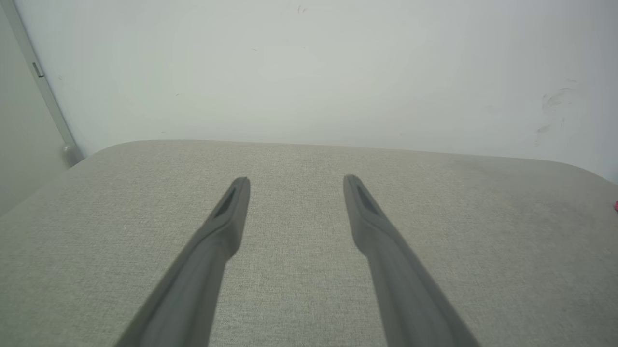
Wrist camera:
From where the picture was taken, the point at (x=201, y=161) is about 41.1 cm away.
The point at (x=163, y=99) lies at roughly 63.3 cm from the camera.
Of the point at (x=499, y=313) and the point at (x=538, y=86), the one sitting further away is the point at (x=538, y=86).
